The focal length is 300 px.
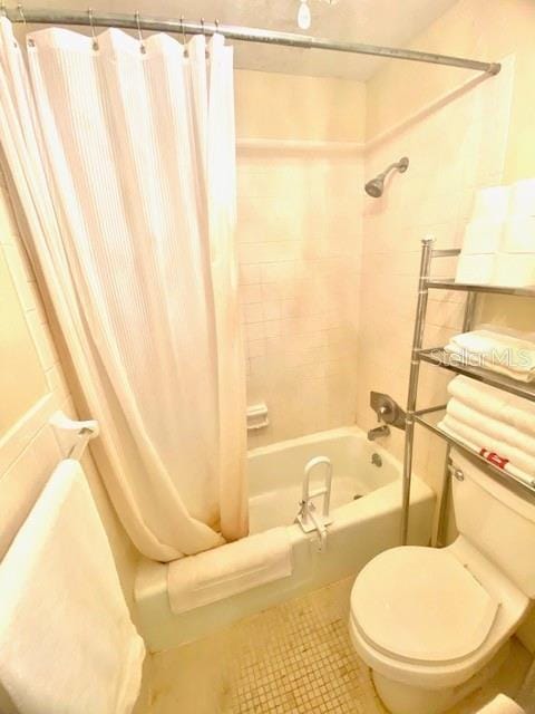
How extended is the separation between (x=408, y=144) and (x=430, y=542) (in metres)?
1.84

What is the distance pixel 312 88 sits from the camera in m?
1.40

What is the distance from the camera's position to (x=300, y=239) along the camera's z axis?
157 centimetres

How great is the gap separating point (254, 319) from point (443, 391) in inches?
37.1

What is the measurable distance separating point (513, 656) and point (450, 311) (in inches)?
50.6

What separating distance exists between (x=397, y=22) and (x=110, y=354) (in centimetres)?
153

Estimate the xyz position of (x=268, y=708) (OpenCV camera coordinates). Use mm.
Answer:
(2, 1192, 1023)

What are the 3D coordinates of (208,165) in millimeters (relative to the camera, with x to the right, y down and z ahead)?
(-175, -570, 901)

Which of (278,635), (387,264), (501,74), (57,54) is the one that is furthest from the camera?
(387,264)

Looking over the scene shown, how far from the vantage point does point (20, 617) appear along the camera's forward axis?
39 cm

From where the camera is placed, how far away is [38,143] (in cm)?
77

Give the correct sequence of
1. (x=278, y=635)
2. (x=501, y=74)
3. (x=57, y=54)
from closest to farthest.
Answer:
1. (x=57, y=54)
2. (x=501, y=74)
3. (x=278, y=635)

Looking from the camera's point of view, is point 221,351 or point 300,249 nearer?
point 221,351

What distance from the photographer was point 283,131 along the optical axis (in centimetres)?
141

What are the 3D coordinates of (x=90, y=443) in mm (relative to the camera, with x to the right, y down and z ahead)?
(-574, 281, 981)

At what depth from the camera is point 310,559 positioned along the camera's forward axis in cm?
128

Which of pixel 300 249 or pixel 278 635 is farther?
pixel 300 249

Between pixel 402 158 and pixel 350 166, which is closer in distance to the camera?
pixel 402 158

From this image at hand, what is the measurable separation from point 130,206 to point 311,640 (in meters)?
1.70

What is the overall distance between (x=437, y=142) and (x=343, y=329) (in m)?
0.94

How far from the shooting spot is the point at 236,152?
1376 mm

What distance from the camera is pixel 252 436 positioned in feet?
5.92

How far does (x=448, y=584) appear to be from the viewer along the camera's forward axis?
98cm
